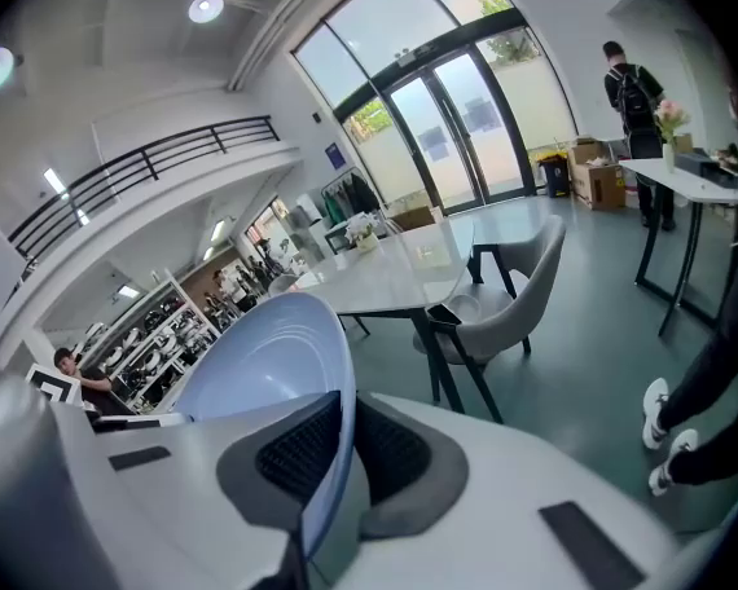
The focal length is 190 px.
**Checking: how far is the surface at (x=487, y=150) from my camera right now? Reply in plain English.**
Roughly 7.5 feet from the viewpoint.

**Which sits closer to the camera, the surface at (x=500, y=206) or the surface at (x=310, y=144), in this frame? Reply in plain English.**
The nearer one is the surface at (x=500, y=206).

**how far is the surface at (x=210, y=145) from the surface at (x=487, y=150) in real life
Reply in plain English.**
~13.9 feet

**depth of the surface at (x=266, y=206)
Reply in plain English.**
I'd say 15.1 feet.

**Depth reading at the surface at (x=247, y=152)? Reply in plain English.**
7.9 feet, roughly.

**Between the surface at (x=255, y=174) and the surface at (x=247, y=152), what's the distance? Reply in plain English.**
About 1.3 feet apart.

**distance the surface at (x=500, y=206) and the surface at (x=310, y=144)
Reply in plain English.**
Around 11.3 feet, point to point.

**is the surface at (x=210, y=145) closer than 15 feet to the camera
(yes/no)**
yes

